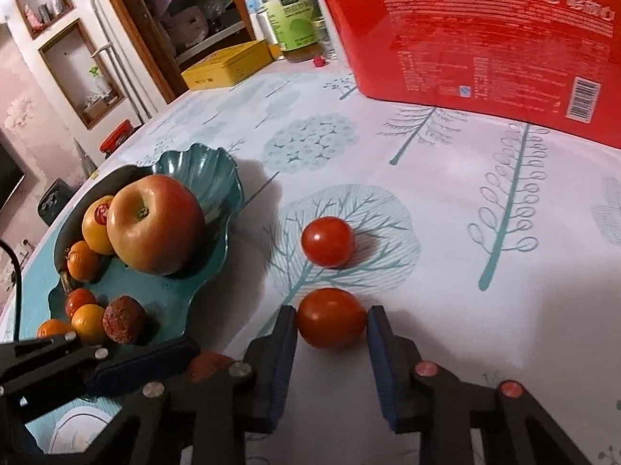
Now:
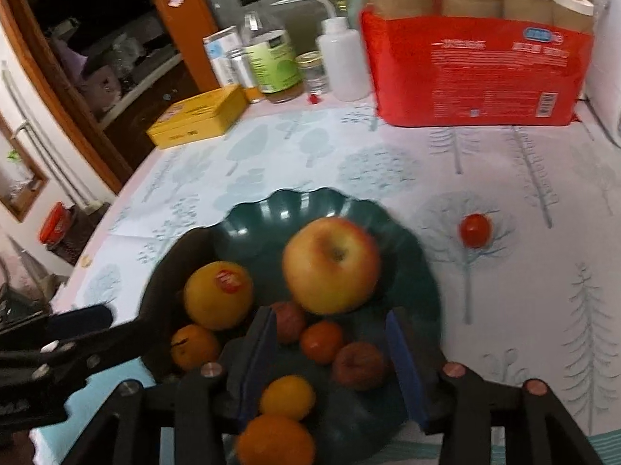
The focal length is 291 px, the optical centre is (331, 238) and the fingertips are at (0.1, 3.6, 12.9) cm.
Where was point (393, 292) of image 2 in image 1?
[201, 274]
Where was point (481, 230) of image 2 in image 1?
[329, 243]
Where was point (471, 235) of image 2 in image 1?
[313, 246]
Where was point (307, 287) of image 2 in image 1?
[110, 236]
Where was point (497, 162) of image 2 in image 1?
[463, 163]
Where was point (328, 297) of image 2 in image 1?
[120, 249]
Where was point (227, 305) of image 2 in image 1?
[97, 234]
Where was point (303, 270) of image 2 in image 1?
[110, 219]
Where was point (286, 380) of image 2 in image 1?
[95, 307]
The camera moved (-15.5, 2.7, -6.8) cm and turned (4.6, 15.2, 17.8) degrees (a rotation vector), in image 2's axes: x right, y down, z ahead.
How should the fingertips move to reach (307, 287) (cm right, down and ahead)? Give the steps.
Match in image 1: (110, 236)
Lens distortion: too large to triangulate
Depth ≈ 17.4 cm
Right of the camera = (x - centre x) * depth / focal length = (307 - 331) * 17.4 / 291 = -1.4 cm
Down from the camera = (y - centre y) * depth / focal length = (287 - 238) * 17.4 / 291 = 2.9 cm
From the fingertips = (right, down, depth) - fingertips = (-1.4, 2.9, 17.4) - (0.1, 3.6, 12.9) = (-1.5, -0.7, 4.5) cm
Between the fingers? no
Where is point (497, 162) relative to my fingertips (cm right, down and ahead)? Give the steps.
Match in image 1: (463, 163)
Lens distortion: too large to triangulate
Depth ≈ 26.6 cm
Right of the camera ≈ 17.6 cm
Down from the camera ≈ -8.0 cm
From the fingertips = (right, down, depth) - fingertips = (17.6, -8.0, 26.6) - (0.1, 3.6, 12.9) = (17.5, -11.6, 13.7) cm
Between the fingers? no
